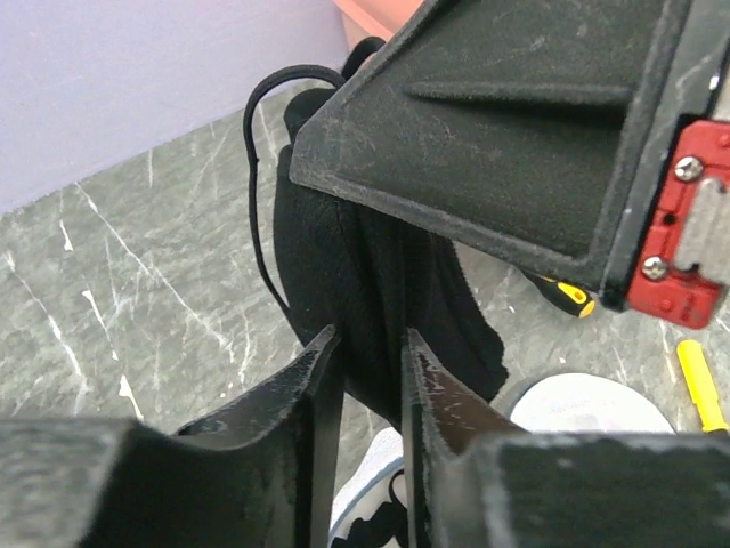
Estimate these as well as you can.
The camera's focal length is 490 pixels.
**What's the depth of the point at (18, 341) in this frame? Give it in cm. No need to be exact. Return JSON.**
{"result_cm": 49}

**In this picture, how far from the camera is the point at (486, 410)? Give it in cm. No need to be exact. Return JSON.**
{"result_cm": 8}

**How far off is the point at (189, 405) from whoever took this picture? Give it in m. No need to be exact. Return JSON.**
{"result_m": 0.44}

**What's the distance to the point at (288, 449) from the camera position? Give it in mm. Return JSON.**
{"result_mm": 72}

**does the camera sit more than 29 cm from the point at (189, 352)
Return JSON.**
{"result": true}

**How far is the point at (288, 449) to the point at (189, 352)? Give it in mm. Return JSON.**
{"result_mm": 431}

